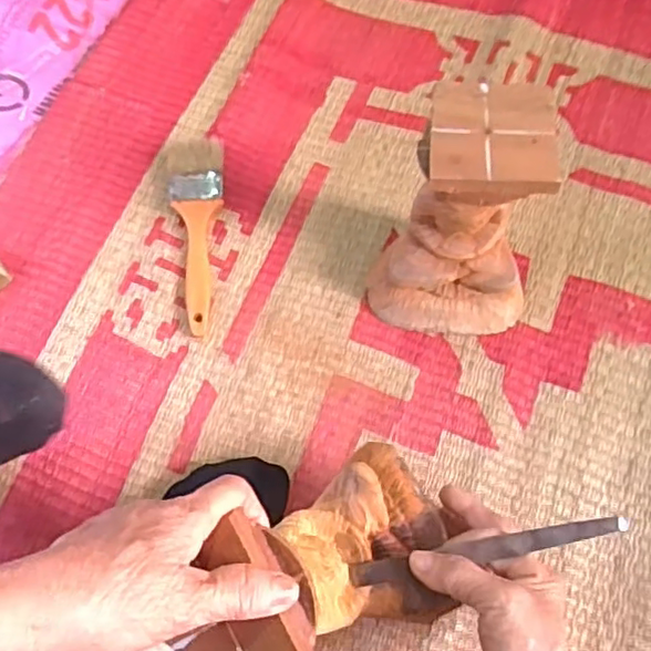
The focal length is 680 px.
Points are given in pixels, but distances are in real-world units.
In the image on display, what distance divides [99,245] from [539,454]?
40.3cm

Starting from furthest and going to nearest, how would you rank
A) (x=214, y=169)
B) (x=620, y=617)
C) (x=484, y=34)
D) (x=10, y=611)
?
(x=484, y=34) → (x=214, y=169) → (x=620, y=617) → (x=10, y=611)

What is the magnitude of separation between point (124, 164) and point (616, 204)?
0.436 meters

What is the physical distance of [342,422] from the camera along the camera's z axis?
0.526 metres

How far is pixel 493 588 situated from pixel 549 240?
1.017 ft

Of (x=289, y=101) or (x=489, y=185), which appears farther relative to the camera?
(x=289, y=101)

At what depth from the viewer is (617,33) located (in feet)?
2.109

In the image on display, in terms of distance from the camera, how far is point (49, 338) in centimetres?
56.0

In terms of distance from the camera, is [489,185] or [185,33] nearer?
[489,185]

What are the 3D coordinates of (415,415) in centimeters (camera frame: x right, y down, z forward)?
(7.0, 7.0, 52.7)

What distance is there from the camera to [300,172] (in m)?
0.610

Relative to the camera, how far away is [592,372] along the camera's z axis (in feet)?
1.747

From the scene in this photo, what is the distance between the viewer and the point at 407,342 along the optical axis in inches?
21.60

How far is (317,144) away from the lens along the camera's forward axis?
24.41 inches

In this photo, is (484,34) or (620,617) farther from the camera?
(484,34)

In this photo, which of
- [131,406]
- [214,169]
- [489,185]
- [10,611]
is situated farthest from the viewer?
[214,169]

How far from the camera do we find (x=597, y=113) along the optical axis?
617mm

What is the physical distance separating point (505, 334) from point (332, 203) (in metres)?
0.187

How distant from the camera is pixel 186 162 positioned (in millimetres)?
592

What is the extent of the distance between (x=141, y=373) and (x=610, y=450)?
1.208 feet

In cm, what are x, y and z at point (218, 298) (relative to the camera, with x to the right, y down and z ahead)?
(-9.0, -2.3, 56.8)

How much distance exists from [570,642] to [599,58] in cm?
50.7

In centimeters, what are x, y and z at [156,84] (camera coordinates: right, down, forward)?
(-15.9, -22.7, 63.8)
